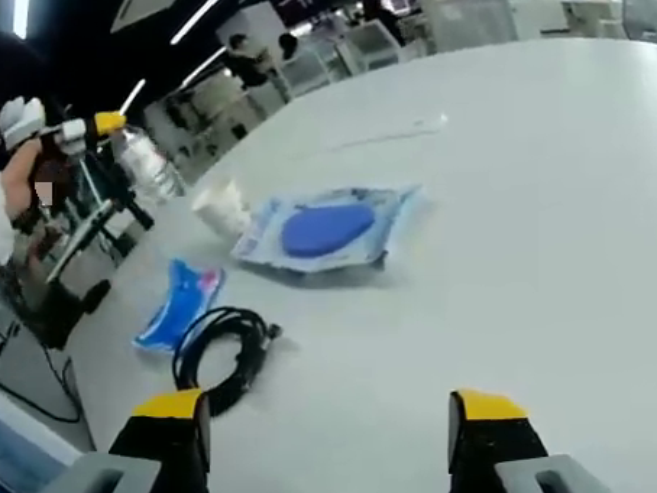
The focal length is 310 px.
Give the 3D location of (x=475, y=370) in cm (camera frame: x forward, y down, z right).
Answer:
(15.3, 7.1, 8.6)

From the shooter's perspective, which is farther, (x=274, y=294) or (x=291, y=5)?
(x=291, y=5)

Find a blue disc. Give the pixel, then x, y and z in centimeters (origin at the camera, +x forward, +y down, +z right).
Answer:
[327,229], at (30.3, -1.7, -0.1)

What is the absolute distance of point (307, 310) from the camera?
25.5cm

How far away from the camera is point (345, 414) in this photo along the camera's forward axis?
0.170 meters

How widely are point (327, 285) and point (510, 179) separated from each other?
0.658 ft

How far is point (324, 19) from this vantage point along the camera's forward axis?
289.5cm

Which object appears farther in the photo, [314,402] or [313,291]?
[313,291]

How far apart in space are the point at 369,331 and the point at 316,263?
0.284 ft

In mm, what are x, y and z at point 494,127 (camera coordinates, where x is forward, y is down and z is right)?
(329, -152, 211)

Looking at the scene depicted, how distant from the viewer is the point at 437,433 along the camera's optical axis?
13.6cm

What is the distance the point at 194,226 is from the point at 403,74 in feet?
2.171

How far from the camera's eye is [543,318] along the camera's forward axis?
15.1 centimetres

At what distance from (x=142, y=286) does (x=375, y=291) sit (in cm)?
45.4

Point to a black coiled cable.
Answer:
(222,343)

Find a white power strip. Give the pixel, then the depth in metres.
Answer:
(395, 133), 0.437 metres

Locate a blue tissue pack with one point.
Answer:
(174, 305)

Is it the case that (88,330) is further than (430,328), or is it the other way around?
(88,330)

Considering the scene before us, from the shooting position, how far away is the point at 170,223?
69.2 cm

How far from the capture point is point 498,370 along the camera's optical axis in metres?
0.145

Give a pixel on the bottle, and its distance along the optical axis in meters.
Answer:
[148, 162], 0.353 meters

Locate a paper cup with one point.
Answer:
[223,204]

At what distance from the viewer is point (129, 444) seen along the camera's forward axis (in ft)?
0.192
